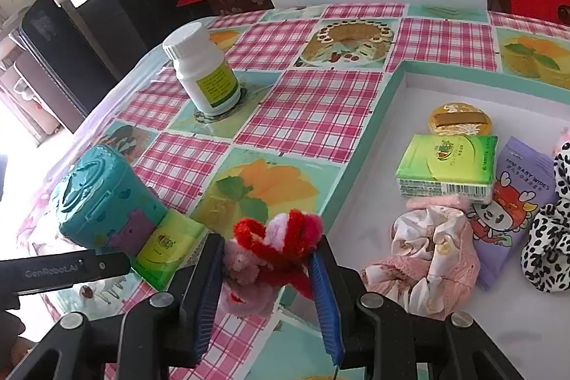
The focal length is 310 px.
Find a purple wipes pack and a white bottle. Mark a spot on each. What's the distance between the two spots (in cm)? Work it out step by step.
Purple wipes pack: pixel (515, 194), depth ≈ 14.4 cm
White bottle: pixel (205, 75), depth ≈ 31.2 cm
Offset in the image plane ≈ 24.7 cm
Depth offset = 31.2 − 14.4 = 16.8 cm
Distance = √(offset in the image plane² + depth offset²) = √(24.7² + 16.8²) = 29.9 cm
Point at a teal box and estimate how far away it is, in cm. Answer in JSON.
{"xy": [102, 199], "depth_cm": 20.0}
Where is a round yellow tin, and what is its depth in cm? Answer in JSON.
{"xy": [459, 120], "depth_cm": 19.3}
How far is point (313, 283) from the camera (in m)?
0.104
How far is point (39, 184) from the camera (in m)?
0.432
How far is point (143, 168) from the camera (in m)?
0.344
